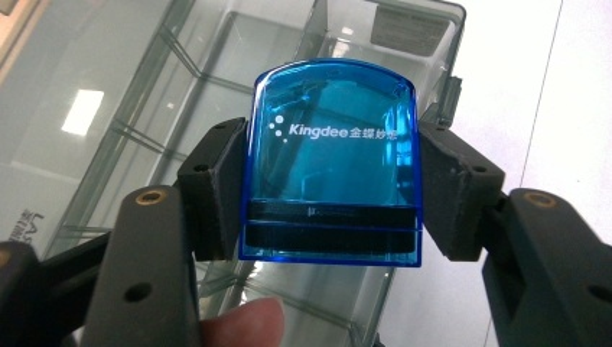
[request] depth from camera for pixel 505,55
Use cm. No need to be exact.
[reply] Maybe 17 centimeters.
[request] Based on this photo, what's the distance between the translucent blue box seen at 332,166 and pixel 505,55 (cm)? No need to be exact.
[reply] Close to 15 centimeters.
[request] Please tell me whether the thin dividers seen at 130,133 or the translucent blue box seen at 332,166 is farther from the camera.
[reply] The thin dividers.
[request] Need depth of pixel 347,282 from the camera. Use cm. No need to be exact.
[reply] Looks like 15 centimeters.
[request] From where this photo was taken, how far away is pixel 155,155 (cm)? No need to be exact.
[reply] Around 17 centimeters.
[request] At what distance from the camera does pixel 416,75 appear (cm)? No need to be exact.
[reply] That's 17 centimeters.
